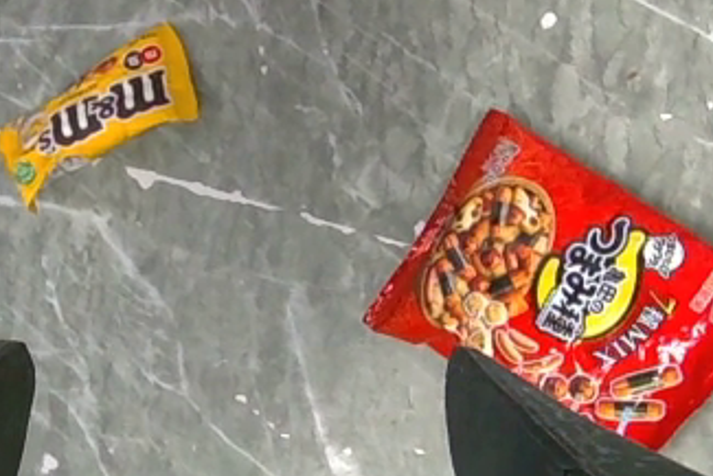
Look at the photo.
### How far sideways must you move the gripper to be aligned with the yellow candy pack?
left 7.7 cm

### sideways offset the red snack packet vs gripper
right 11.1 cm

### distance camera the yellow candy pack
46.3 cm

